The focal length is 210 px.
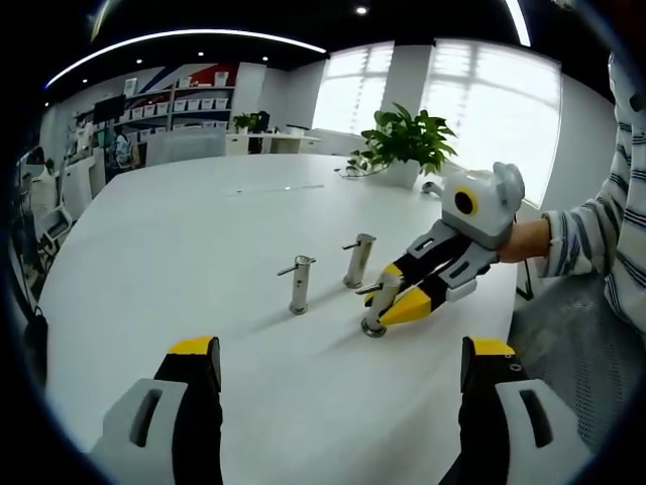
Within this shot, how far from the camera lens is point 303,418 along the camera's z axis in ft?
0.387

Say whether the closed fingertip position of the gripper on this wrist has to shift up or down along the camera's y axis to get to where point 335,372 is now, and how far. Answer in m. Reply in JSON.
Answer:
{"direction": "down", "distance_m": 0.047}

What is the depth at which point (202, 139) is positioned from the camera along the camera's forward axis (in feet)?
2.623

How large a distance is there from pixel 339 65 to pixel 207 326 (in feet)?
14.343

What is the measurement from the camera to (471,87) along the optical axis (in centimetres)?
155.6

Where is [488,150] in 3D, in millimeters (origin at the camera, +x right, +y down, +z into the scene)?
(1640, -1051, 1713)

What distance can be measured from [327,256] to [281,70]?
5.773 meters

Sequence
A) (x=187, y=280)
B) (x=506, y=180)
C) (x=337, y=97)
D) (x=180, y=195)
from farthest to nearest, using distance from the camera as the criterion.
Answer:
1. (x=337, y=97)
2. (x=180, y=195)
3. (x=187, y=280)
4. (x=506, y=180)

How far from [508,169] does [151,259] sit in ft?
1.432

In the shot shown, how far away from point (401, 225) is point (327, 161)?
0.745 m

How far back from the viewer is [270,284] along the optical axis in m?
0.236

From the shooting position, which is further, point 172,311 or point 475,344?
point 172,311

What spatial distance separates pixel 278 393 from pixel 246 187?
1.629 ft

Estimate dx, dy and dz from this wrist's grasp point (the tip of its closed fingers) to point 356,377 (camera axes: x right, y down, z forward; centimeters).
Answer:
(1.4, 5.1, 4.1)

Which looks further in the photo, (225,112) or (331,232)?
(225,112)

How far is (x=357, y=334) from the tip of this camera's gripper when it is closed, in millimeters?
88

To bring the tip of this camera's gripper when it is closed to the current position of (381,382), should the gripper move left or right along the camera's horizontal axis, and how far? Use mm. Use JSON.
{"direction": "right", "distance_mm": 35}

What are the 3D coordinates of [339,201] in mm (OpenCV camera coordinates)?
(8, -113, 523)

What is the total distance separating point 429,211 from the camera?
62.7 cm

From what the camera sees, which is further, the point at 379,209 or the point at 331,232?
the point at 379,209

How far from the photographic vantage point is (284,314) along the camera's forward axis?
20.2 cm

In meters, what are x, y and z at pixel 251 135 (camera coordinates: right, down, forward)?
(-1.164, -1.534, 2.504)

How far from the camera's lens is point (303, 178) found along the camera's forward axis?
663mm

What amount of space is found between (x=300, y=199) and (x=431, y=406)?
464 mm

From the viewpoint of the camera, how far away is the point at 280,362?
15.7 centimetres

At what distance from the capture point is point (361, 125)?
9.686ft

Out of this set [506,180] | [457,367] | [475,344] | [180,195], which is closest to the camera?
[475,344]
